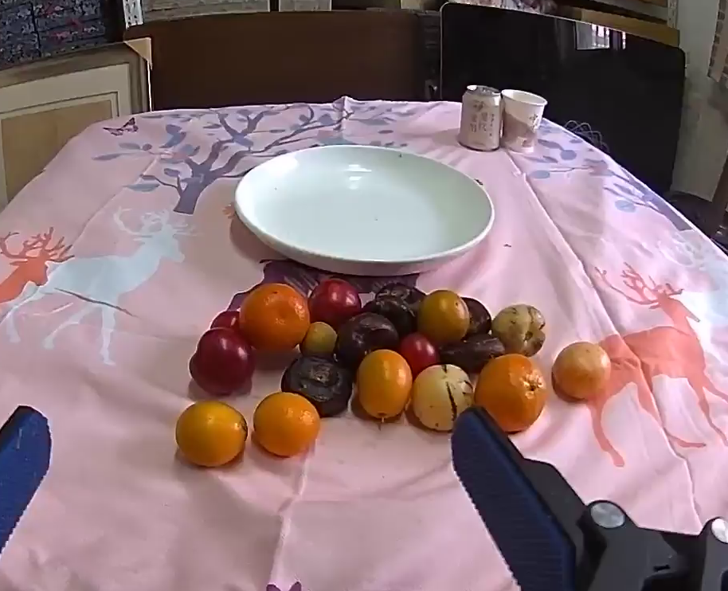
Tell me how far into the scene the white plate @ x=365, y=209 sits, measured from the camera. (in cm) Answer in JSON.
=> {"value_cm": 51.3}
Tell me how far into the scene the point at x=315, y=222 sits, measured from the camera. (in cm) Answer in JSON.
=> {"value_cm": 48.3}
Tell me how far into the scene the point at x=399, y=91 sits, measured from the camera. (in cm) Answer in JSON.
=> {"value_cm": 140.3}
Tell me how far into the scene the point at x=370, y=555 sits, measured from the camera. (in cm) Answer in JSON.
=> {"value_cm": 20.1}
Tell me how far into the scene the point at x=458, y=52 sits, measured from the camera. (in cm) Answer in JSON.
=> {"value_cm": 128.9}
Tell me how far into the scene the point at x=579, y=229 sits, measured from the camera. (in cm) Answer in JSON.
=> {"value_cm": 51.7}
